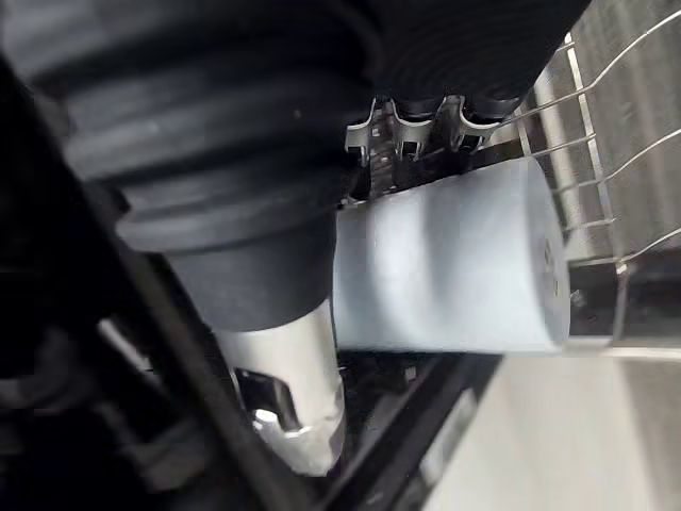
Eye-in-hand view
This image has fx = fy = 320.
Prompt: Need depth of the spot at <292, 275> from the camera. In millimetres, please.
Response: About 64 millimetres from the camera.

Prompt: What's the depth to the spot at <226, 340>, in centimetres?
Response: About 6.9 centimetres.

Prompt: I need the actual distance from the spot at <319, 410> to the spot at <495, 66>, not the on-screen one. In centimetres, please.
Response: Roughly 8.9 centimetres.

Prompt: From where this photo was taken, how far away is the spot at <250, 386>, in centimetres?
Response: About 7.1 centimetres from the camera.

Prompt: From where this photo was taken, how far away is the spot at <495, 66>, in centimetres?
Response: About 7.2 centimetres from the camera.

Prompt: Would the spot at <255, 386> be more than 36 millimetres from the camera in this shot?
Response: yes

